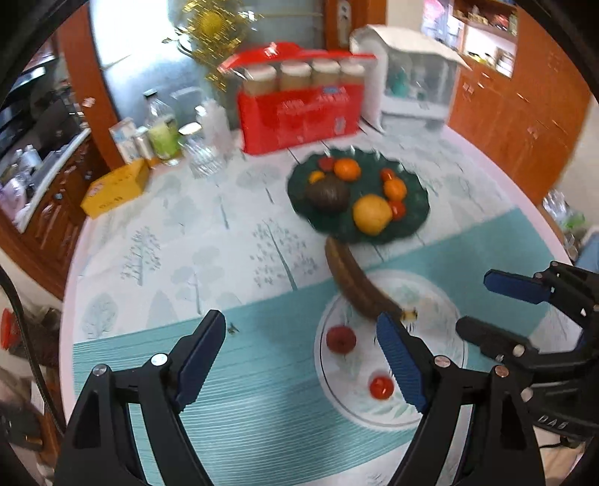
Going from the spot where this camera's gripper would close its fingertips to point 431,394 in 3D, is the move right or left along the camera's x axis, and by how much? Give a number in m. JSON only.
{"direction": "right", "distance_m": 0.045}

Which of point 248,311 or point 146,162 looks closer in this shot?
point 248,311

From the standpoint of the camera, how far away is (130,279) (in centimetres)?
29.8

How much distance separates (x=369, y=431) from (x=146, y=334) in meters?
0.301

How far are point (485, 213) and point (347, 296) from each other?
0.370 metres

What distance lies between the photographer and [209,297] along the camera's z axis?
0.282 metres

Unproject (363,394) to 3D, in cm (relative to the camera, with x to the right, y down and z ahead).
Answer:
(7.1, 15.3, 20.9)

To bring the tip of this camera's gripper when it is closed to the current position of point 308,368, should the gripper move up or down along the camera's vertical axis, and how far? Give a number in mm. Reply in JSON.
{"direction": "down", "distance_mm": 92}

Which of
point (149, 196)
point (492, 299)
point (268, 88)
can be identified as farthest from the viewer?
point (149, 196)

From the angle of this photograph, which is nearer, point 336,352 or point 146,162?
point 336,352

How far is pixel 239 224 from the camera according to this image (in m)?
0.352

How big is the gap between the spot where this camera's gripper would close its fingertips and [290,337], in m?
0.136

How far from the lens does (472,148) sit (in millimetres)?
514

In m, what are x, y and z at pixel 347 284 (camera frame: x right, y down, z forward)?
(0.056, 0.035, 0.255)

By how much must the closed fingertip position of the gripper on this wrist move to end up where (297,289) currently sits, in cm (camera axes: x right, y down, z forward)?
(-0.1, 1.1, 15.5)

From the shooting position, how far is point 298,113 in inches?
15.66

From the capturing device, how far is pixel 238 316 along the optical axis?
267 mm

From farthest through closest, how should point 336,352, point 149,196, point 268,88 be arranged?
point 149,196 > point 268,88 > point 336,352

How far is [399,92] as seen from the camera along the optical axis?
420 millimetres

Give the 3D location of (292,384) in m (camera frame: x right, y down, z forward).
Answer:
(-0.006, 0.142, 0.220)

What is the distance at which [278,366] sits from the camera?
23.2 cm

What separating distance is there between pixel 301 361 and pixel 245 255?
162 mm

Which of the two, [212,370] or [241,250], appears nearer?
[212,370]

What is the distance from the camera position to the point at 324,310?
26.9cm

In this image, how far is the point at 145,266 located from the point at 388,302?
1.164ft

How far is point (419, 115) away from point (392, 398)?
1.989 feet

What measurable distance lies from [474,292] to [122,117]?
86.2cm
